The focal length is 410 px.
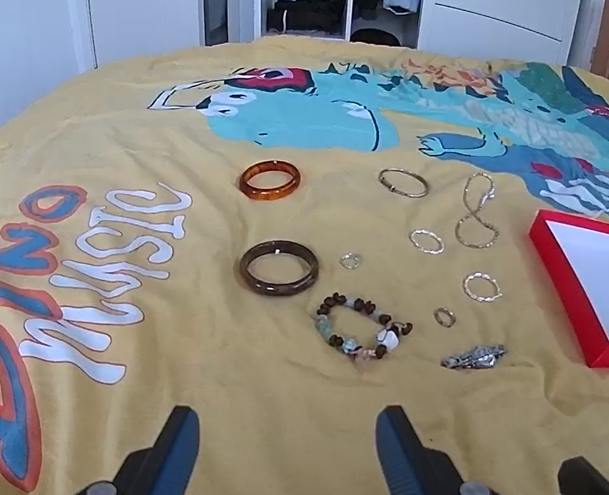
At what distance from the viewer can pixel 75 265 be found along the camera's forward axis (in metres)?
0.360

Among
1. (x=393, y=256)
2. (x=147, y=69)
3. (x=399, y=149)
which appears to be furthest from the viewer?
(x=147, y=69)

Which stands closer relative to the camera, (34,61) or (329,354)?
(329,354)

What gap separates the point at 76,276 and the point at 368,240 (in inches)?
11.79

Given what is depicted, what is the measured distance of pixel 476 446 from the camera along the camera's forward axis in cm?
24.6

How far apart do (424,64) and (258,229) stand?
1.005m

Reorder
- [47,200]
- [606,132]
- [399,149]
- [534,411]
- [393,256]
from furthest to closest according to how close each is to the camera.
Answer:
[606,132] → [399,149] → [47,200] → [393,256] → [534,411]

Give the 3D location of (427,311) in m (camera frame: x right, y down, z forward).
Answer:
(0.111, 0.055, 0.351)

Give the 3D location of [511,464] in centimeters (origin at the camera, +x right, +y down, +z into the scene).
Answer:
(15.3, 14.9, 23.3)

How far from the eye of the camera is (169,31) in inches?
69.49

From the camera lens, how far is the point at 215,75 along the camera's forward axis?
3.011ft

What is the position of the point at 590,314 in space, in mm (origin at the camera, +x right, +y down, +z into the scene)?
(277, 53, 317)

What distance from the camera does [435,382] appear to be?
0.945 ft

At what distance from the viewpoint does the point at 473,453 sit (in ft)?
0.794

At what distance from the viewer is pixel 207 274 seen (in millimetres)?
368

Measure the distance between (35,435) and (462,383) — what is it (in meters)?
0.326

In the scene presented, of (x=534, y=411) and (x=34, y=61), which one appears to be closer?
(x=534, y=411)

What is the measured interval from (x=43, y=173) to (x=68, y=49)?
198.0cm

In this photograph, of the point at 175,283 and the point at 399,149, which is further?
the point at 399,149

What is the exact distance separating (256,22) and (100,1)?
109.9 cm

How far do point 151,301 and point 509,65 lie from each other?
133.5cm

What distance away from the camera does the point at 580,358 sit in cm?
31.4

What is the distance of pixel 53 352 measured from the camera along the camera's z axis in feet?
0.896
